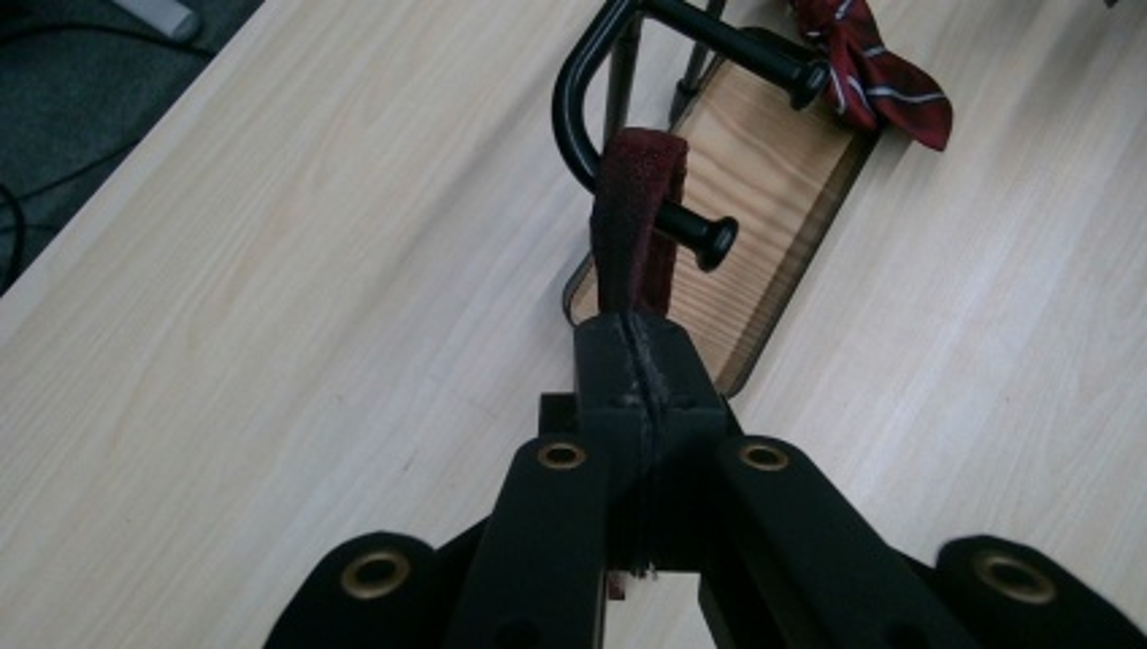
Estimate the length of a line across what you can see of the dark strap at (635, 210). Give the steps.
Actual size: about 3.7 cm
Opposite edges: (625, 309), (644, 131)
Apparent size = sqrt((644 - 625)^2 + (309 - 131)^2) = 179 px
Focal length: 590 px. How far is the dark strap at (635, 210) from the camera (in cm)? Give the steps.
Depth = focal length * actual size / apparent size = 590 * 3.7 / 179 = 12.2 cm
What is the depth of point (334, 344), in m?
0.322
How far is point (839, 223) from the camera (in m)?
0.328
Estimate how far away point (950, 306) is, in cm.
31.4
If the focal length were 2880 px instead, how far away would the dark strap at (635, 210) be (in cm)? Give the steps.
Depth = focal length * actual size / apparent size = 2880 * 3.7 / 179 = 59.5 cm
